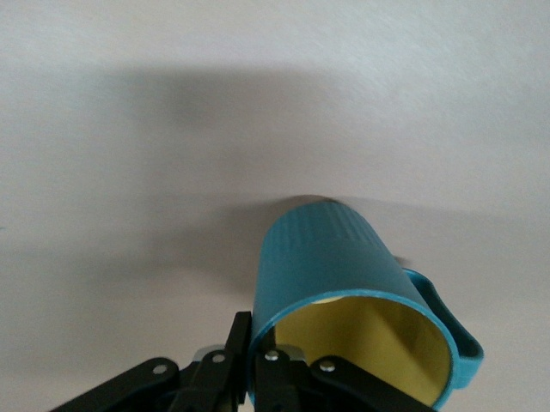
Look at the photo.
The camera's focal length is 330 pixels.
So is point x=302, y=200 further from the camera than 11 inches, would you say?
no
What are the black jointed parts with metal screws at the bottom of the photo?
The gripper's fingers
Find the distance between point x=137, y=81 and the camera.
The camera is 7.6 inches from point x=137, y=81.
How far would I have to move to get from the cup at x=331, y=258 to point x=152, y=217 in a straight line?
Just about 5.4 inches.
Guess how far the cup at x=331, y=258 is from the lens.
Estimated at 5.4 inches.
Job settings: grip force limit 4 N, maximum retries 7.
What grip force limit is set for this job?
The grip force limit is 4 N.
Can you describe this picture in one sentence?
A blue cup with a yellow inside and a handle is tipped toward the camera on a plain pale surface, with black gripper fingers at its rim.
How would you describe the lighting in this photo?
The lighting is dim, with soft shadows falling across the pale surface.
